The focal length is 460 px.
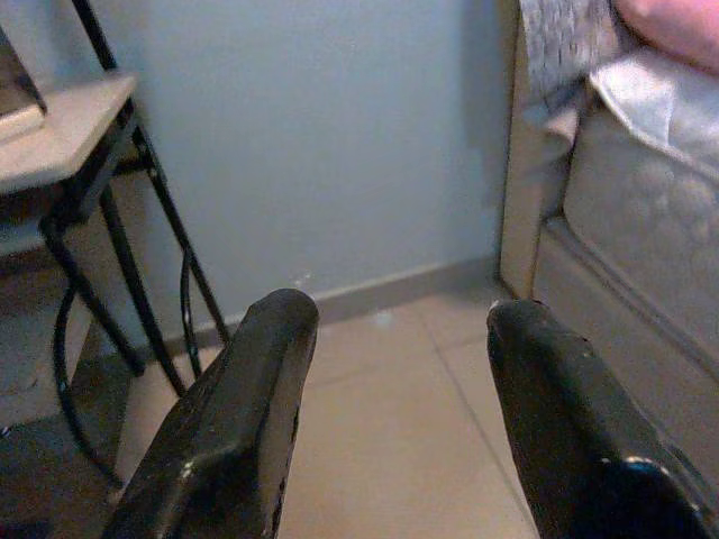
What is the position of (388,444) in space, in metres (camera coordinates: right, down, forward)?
(0.047, 0.333, 0.869)

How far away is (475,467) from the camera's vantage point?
2.664 ft

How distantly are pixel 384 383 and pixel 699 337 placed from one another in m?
0.557

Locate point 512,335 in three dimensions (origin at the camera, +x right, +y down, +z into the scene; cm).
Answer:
(2.8, 1.2, 8.5)

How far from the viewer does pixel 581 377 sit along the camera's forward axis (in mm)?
67

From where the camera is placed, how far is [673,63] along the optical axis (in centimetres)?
64.3

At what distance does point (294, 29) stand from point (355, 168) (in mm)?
274

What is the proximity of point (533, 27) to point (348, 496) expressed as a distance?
2.715 ft

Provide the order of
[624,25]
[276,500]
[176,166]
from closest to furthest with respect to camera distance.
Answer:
[276,500] < [624,25] < [176,166]

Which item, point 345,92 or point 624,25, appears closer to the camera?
point 624,25

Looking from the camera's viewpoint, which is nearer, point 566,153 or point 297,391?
point 297,391

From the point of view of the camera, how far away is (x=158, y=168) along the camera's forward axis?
79.5cm

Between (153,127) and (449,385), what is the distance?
0.741 metres

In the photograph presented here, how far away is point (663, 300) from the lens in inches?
26.73

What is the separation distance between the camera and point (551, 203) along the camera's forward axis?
0.903 metres

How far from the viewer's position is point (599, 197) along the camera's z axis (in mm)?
764

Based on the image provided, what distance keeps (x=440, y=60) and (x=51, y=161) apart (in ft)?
2.195

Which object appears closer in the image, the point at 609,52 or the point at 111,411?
the point at 609,52

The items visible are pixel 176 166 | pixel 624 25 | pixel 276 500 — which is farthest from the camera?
pixel 176 166

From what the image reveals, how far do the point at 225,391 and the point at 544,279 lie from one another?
0.996 m

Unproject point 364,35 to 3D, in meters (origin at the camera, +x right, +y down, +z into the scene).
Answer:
(0.002, -0.407, 0.798)

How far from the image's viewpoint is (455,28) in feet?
2.689

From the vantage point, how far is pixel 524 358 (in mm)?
79
